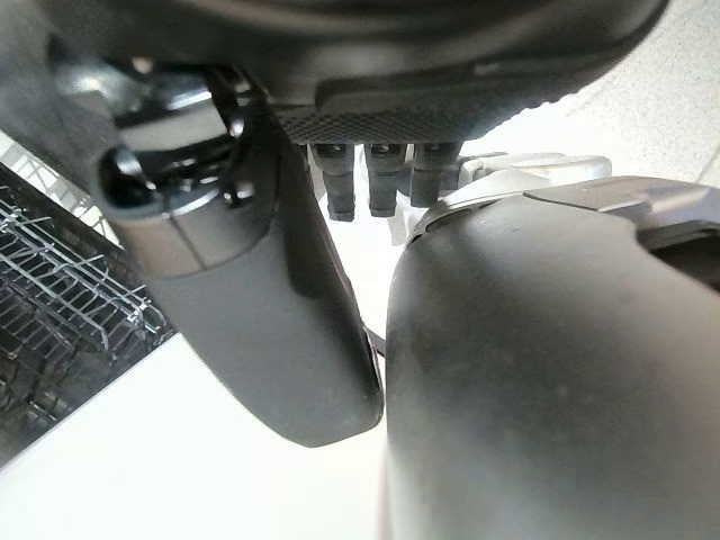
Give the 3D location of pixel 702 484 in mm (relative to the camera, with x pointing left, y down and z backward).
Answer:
(-53, 32, -52)

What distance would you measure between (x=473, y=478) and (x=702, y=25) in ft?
3.29

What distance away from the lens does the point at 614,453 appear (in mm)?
62

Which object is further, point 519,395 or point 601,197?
point 601,197

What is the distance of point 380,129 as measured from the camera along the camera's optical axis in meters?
0.07

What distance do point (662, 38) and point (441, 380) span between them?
3.097 ft

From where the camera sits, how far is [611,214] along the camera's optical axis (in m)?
0.10

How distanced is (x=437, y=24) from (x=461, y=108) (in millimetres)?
21

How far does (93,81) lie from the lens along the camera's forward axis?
1.59 inches

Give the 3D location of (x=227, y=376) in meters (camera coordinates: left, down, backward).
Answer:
(0.024, 0.017, -0.061)

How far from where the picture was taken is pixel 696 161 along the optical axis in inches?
26.75

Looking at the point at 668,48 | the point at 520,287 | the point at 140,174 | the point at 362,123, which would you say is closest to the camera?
the point at 140,174

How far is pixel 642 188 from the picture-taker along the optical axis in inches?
4.05

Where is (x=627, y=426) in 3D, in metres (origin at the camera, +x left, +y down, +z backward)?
(-0.050, 0.027, -0.064)

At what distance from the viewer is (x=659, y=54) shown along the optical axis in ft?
2.17

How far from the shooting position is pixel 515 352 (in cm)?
8.4

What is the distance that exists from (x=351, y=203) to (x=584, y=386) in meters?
0.11

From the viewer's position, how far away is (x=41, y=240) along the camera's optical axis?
62.4 centimetres

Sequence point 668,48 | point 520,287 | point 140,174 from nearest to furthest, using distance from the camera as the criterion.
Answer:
1. point 140,174
2. point 520,287
3. point 668,48

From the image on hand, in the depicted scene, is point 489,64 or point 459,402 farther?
point 459,402

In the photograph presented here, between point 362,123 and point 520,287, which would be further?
point 520,287

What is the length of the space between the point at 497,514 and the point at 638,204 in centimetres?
8.9
